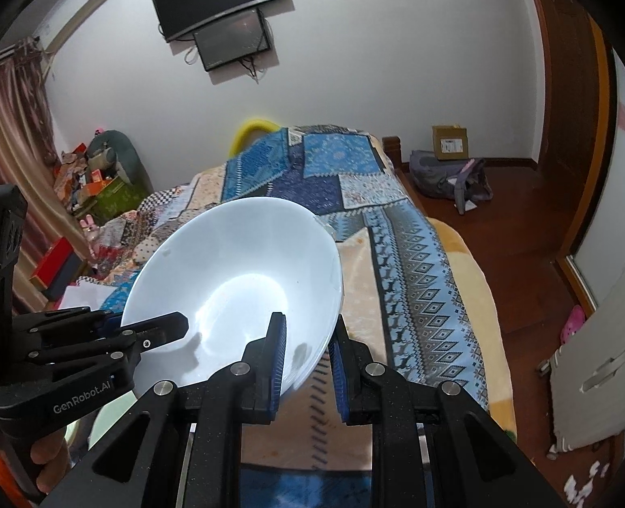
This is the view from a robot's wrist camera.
more remote of the surface at (x=208, y=106) and the surface at (x=123, y=356): the surface at (x=208, y=106)
lens-to-backpack at pixel (x=452, y=179) distance: 116.0 cm
farther item, the surface at (x=438, y=189) vs the surface at (x=198, y=313): the surface at (x=438, y=189)
the surface at (x=209, y=134) depth value: 137.6 cm
measured distance the surface at (x=209, y=134) to the surface at (x=208, y=106): 19.5 cm
the surface at (x=158, y=75) rearward offset from the surface at (x=222, y=379): 97.8 cm
